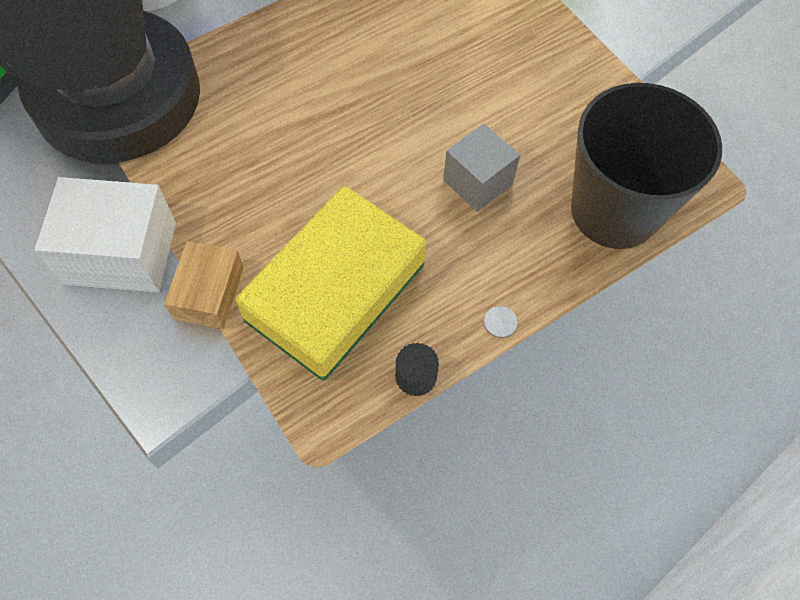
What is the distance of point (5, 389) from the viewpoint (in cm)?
116.8

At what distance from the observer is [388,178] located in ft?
1.874

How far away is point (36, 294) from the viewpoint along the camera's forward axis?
52.7 cm

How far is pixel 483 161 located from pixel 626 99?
0.329 ft

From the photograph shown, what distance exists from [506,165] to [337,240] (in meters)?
0.127

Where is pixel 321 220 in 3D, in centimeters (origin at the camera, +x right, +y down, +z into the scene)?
(-5.1, -5.2, 51.6)

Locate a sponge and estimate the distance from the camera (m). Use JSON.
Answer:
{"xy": [332, 282], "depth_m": 0.496}

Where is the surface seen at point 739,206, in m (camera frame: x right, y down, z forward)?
(0.572, -0.158, 1.326)

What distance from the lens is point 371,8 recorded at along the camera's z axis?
2.110ft

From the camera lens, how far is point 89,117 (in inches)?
21.57

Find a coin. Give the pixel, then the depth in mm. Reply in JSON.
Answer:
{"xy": [500, 321], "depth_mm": 521}

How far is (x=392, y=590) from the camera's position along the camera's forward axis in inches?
41.49

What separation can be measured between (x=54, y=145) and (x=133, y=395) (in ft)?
0.664

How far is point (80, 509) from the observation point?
3.590 ft

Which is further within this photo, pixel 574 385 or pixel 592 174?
pixel 574 385

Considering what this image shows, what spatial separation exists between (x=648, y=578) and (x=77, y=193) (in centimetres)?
89.9

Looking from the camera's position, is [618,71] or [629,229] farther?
[618,71]

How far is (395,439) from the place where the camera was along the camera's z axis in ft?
3.752
